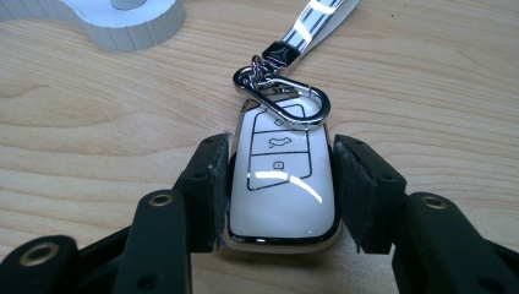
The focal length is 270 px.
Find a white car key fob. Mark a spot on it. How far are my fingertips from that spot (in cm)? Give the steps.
Where the fingertips would meet: pixel (280, 162), depth ≈ 11.2 cm
White car key fob: pixel (283, 217), depth ≈ 7.5 cm
Forward = object depth − fingertip depth = 7.5 − 11.2 = -3.7 cm
Right of the fingertips ≈ -0.2 cm
Down from the fingertips ≈ 1.3 cm
Straight-line distance = √(forward² + right² + down²) = √((-3.7)² + (-0.2)² + 1.3²) = 3.9 cm
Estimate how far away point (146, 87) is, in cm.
13.6
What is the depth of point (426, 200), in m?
0.066
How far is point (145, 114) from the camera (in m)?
0.128
